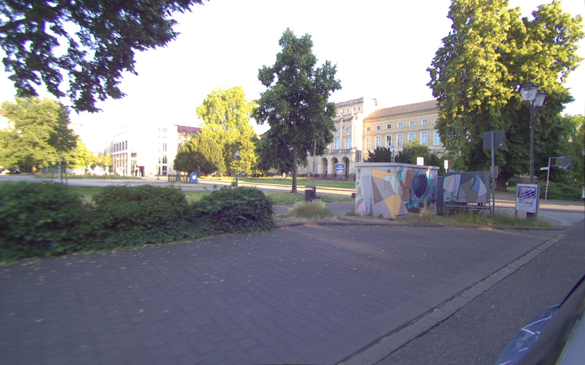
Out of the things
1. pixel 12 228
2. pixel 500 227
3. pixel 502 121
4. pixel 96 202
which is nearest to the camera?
pixel 12 228

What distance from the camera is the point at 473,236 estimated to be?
7.44m

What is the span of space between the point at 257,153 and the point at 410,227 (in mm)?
10812

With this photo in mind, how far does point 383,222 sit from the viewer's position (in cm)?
864

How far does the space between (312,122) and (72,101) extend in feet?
40.5

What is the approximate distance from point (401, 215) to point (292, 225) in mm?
3809

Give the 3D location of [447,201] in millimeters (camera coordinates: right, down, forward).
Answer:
(6193, 834, 11804)

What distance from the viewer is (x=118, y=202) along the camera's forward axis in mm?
5808

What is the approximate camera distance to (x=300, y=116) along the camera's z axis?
57.1 feet

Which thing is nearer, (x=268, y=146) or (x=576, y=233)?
(x=576, y=233)

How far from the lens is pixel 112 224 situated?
579 centimetres

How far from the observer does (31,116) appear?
69141mm

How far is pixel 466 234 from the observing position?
24.9 feet

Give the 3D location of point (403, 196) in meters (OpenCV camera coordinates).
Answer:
(3.65, 0.52, 9.57)

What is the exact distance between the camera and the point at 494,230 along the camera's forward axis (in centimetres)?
834

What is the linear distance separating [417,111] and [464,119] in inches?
1959

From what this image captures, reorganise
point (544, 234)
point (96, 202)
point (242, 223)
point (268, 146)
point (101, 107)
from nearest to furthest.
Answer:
point (96, 202) → point (242, 223) → point (544, 234) → point (101, 107) → point (268, 146)

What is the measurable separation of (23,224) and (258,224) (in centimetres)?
432

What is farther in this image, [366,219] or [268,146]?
[268,146]

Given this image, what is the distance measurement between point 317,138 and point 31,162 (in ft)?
238

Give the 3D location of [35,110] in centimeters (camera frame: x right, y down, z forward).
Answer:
(-5581, -1465, 6673)

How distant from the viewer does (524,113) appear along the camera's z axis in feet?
103
